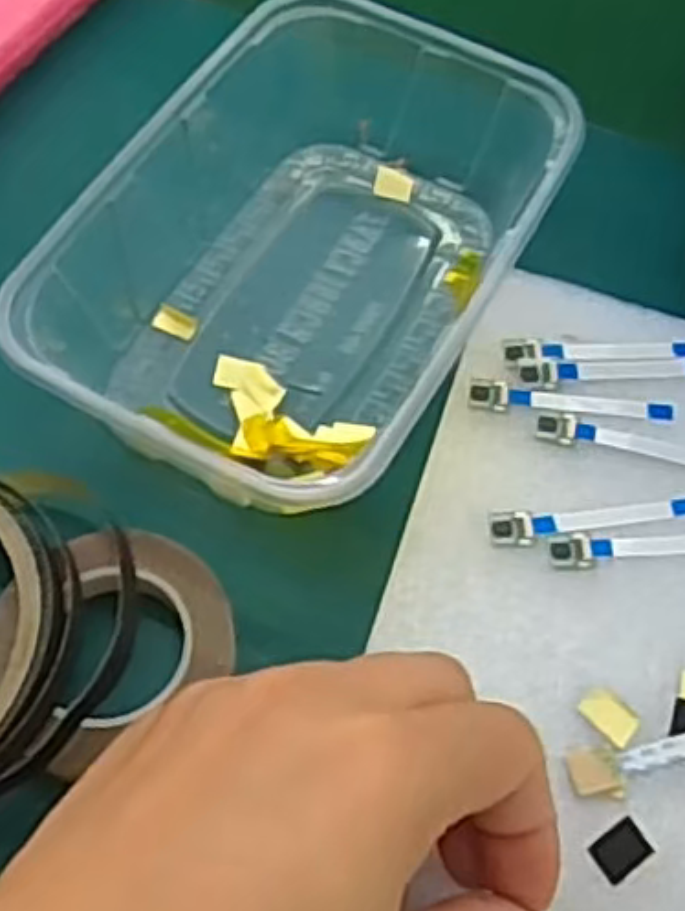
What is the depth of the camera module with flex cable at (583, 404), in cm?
33.3
